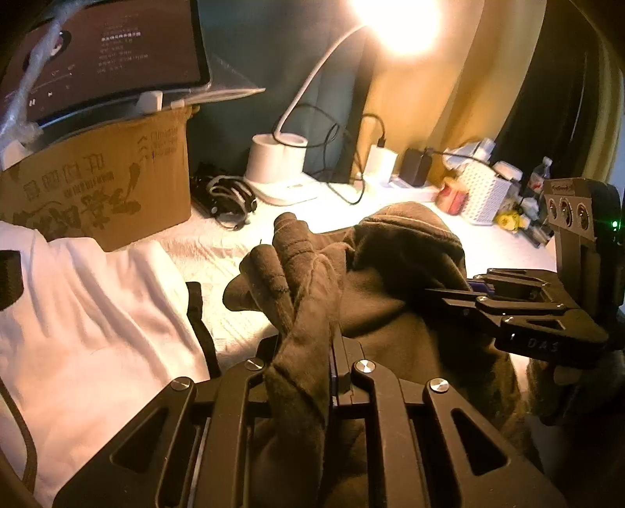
Query: Which is further into the scene, the dark olive-brown small garment located at x=391, y=297 or the white basket located at x=483, y=194?
Result: white basket
Query: Taking depth into account, what's the distance between the spot at pixel x=226, y=282 and the red can located at x=449, y=197? [inches]
Result: 16.4
Query: Out of the spot at pixel x=442, y=113 and the red can located at x=449, y=197, which is closer in?
Result: spot at pixel x=442, y=113
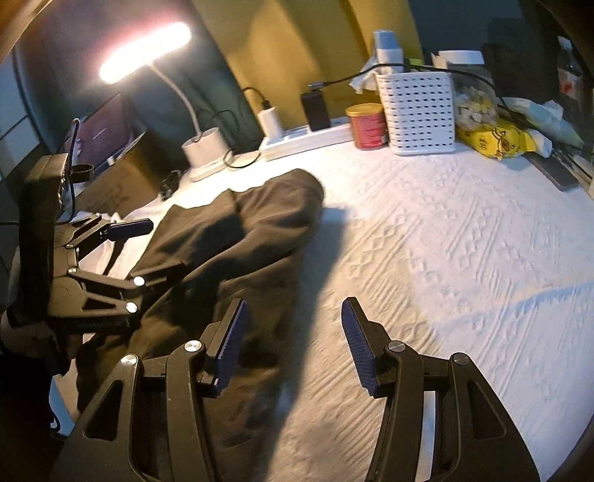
Query: Which is further into the scene, the white textured table cover located at x=464, y=241 or the spot at pixel x=155, y=185?
Result: spot at pixel x=155, y=185
Query: Taking depth into account, what's the distance between the spot at pixel x=232, y=329 and the white textured table cover located at x=464, y=241? [inches]
Result: 7.2
Query: Out of the spot at pixel x=440, y=317 and the spot at pixel x=398, y=103, which is closer in?
Result: spot at pixel x=440, y=317
